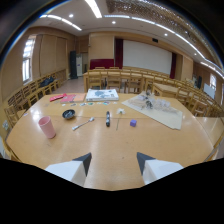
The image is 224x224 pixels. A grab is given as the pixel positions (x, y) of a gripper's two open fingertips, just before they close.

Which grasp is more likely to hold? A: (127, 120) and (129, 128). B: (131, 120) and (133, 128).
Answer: B

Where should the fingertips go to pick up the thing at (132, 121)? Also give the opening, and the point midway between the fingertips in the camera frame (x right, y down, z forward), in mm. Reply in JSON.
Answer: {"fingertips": [[129, 126], [137, 121]], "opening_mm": 72, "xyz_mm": [127, 70, 504]}

